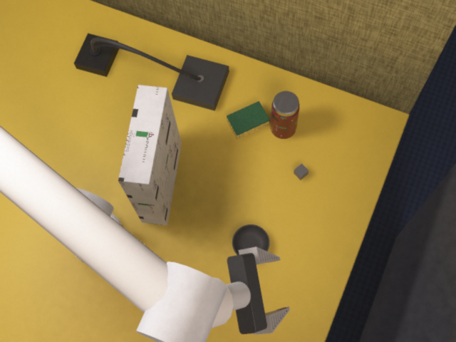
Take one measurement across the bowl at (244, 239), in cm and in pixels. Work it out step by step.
Physical size ≈ 7.9 cm
Edges: (232, 241), (267, 236)
Size in the image = √((267 - 232)² + (241 - 236)²) = 35 px
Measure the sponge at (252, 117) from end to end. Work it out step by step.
Physical size ≈ 9.0 cm
Edges: (231, 128), (265, 112)
Size in the image = √((265 - 231)² + (128 - 112)²) = 38 px
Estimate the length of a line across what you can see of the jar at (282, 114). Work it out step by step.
Physical size ≈ 5.8 cm
Edges: (271, 114), (298, 115)
Size in the image = √((298 - 271)² + (115 - 114)²) = 27 px
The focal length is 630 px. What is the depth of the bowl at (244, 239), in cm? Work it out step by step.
Distance from the camera = focal length · physical size / size in the image = 630 · 7.9 / 35 = 142.2 cm
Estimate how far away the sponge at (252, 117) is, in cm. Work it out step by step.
Distance from the camera = focal length · physical size / size in the image = 630 · 9.0 / 38 = 149.2 cm
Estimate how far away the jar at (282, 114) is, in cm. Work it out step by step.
Distance from the camera = focal length · physical size / size in the image = 630 · 5.8 / 27 = 135.3 cm
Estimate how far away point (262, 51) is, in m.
1.742
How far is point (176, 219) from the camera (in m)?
1.434
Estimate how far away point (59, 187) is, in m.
0.868
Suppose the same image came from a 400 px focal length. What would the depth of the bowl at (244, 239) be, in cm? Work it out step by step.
Distance from the camera = focal length · physical size / size in the image = 400 · 7.9 / 35 = 90.3 cm
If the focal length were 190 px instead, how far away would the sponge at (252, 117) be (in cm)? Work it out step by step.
Distance from the camera = focal length · physical size / size in the image = 190 · 9.0 / 38 = 45.0 cm
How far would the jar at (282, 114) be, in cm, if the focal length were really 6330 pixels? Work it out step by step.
Distance from the camera = focal length · physical size / size in the image = 6330 · 5.8 / 27 = 1359.8 cm
